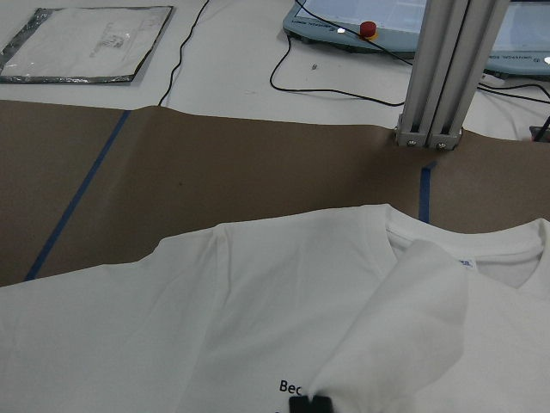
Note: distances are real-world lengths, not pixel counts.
<question>how far is it point [387, 49] to point [289, 259]</question>
<answer>The vector from point [387, 49] to point [289, 259] has a length of 49.0 cm.</answer>
<question>distance point [228, 232] and point [289, 204]</question>
<answer>The Euclidean distance from point [228, 232] to point [289, 204] measures 7.5 cm.</answer>
<question>Depth estimate for point [289, 204], please.</question>
<answer>Point [289, 204] lies at roughly 44.4 cm from the camera.</answer>
<question>Compute the norm of the vector from point [315, 132] to point [302, 371].</question>
<answer>A straight line from point [315, 132] to point [302, 371] would be 28.5 cm long.</answer>
<question>Estimate how far from the lens point [228, 232] is.</question>
<answer>Looking through the camera, point [228, 232] is about 43.0 cm away.</answer>
